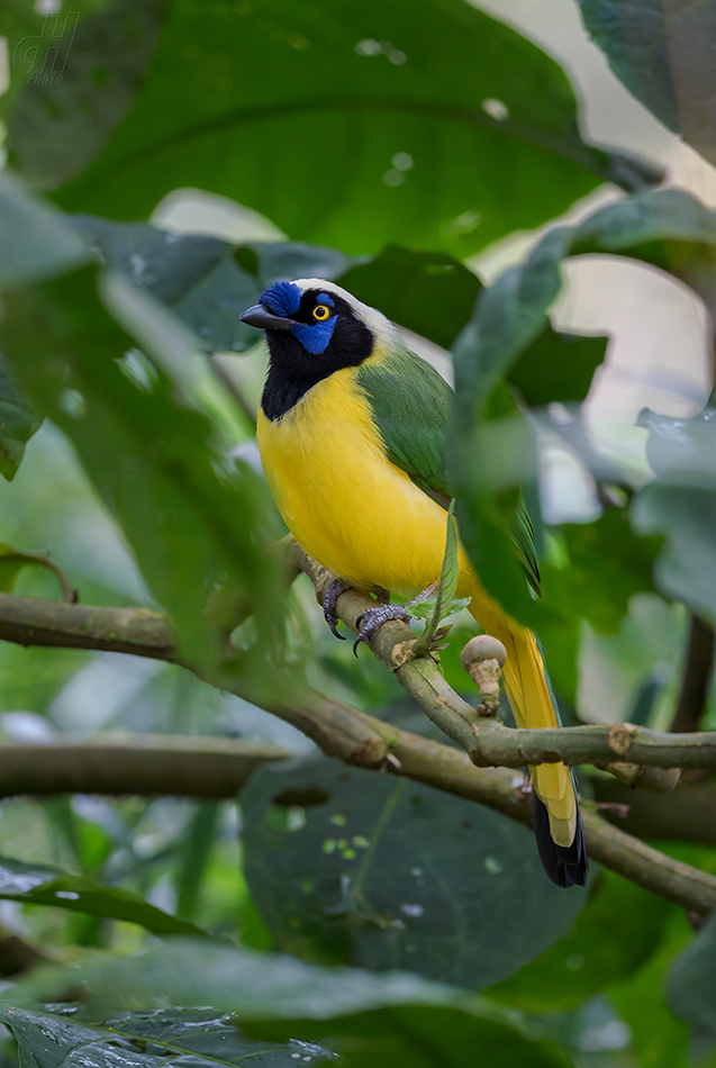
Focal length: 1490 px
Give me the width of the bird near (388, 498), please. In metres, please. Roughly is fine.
Approximately 0.07 metres.
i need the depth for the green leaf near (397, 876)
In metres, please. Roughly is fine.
Its depth is about 0.60 metres.
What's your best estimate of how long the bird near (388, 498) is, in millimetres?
283 millimetres or so.
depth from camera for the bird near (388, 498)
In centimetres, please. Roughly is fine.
I'd estimate 61 centimetres.
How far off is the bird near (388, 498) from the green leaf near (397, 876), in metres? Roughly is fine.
approx 0.15 metres
